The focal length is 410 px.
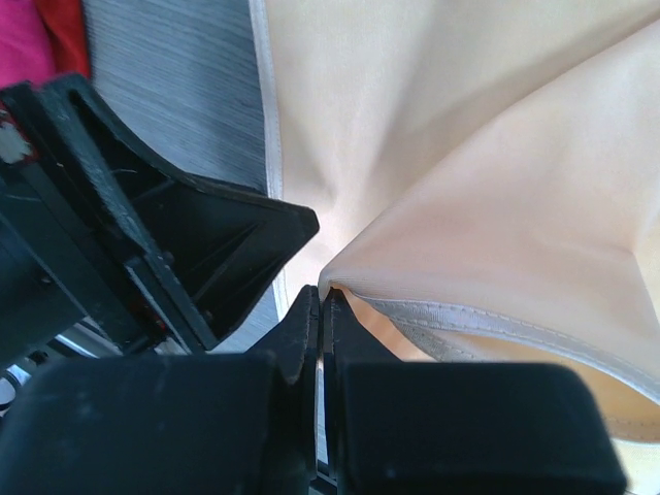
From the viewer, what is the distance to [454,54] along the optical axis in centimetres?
16.7

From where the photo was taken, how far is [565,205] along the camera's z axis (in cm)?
17.2

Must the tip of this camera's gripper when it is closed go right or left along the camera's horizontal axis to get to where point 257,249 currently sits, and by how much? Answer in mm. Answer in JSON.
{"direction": "left", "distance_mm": 28}

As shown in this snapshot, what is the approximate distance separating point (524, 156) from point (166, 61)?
0.617ft

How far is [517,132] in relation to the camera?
0.168 meters

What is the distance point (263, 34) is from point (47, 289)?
145 mm

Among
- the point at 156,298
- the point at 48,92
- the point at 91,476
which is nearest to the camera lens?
the point at 91,476

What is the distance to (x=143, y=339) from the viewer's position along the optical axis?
14.0cm

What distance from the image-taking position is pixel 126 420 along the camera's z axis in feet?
0.102

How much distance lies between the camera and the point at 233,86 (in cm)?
21.0

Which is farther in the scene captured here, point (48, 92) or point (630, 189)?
point (630, 189)

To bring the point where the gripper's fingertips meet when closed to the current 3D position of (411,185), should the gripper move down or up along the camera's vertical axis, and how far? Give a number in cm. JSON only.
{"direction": "up", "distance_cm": 4.8}

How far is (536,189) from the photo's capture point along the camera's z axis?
17.3 cm

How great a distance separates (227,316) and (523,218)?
0.133 metres

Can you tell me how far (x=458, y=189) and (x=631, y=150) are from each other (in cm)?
6.7

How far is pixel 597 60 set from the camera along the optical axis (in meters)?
0.150

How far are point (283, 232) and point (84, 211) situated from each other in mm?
79

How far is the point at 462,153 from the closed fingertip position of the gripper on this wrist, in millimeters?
91

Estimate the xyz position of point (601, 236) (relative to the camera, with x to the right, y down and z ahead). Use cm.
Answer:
(11.7, -0.4, 17.3)

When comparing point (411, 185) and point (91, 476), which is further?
point (411, 185)

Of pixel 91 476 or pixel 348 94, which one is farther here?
pixel 348 94

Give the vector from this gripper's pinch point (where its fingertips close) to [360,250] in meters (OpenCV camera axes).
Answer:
(0.014, -0.017, 0.001)

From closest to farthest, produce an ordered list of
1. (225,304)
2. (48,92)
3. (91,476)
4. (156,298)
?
1. (91,476)
2. (48,92)
3. (156,298)
4. (225,304)

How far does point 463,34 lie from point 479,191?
65mm

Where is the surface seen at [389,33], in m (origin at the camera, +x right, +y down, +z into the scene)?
(0.025, -0.092, 0.173)

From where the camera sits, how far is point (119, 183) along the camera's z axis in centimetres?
12.2

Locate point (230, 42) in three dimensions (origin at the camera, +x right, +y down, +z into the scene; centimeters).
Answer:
(-5.0, -10.2, 20.0)
